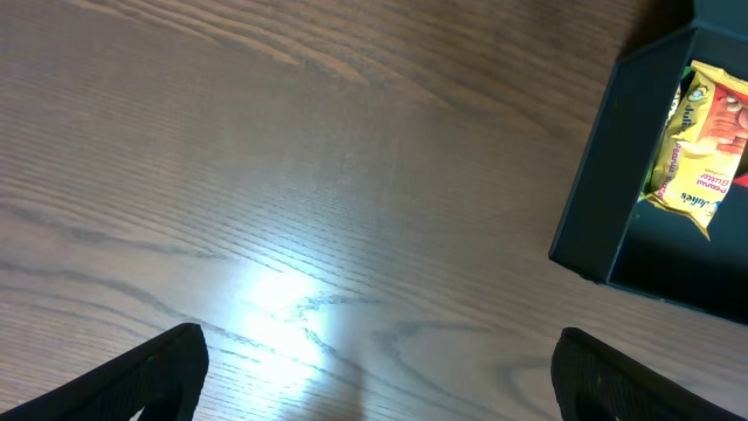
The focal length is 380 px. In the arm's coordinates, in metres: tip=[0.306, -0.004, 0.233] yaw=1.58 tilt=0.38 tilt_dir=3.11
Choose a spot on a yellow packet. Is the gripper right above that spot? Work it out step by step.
Yellow packet: at (705, 136)
Where the gripper would land: (371, 228)
Gap right in the image ≈ 0.237 m
Gap up in the image ≈ 0.077 m
Image right, in the arm's axes = (cos(yaw), sin(yaw)) = (cos(1.58), sin(1.58)) = (-0.009, 1.000)
Image up, in the arm's axes = (-sin(yaw), cos(yaw)) = (-1.000, -0.009)
Move = gap right · image right + gap up · image up = 0.237 · (-0.009, 1.000) + 0.077 · (-1.000, -0.009) = (-0.079, 0.236) m
New position = tip + move = (0.306, -0.004) + (-0.079, 0.236) = (0.227, 0.232) m
Length of the move = √((-0.079)² + 0.236²) = 0.249 m
Lined up (within 0.02 m)? 0.249 ≥ 0.02, so no
